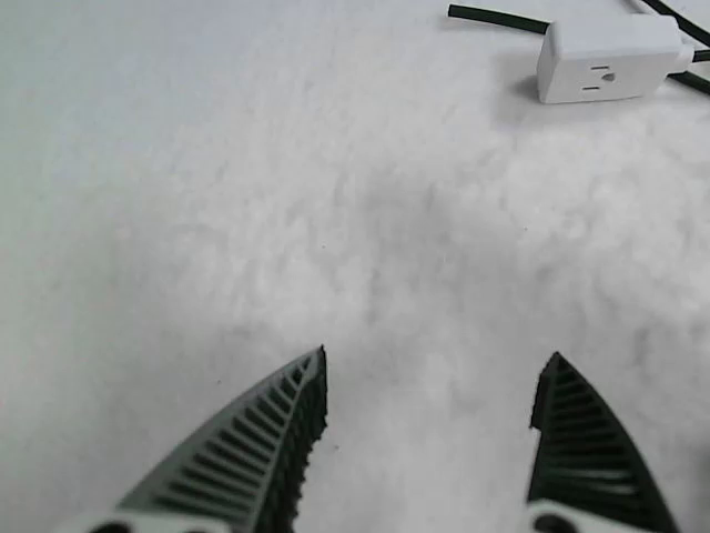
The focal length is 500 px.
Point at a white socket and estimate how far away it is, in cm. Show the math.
Pixel: (609, 59)
Opposite edges: (537, 65), (693, 50)
Size in pixels = √((693 - 537)² + (65 - 50)²) = 157 px
Physical size ≈ 5.4 cm
Depth = focal length · physical size / size in pixels = 500 · 5.4 / 157 = 17.2 cm
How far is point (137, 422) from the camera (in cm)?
16.2
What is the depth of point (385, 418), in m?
0.16
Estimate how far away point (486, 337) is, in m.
0.16
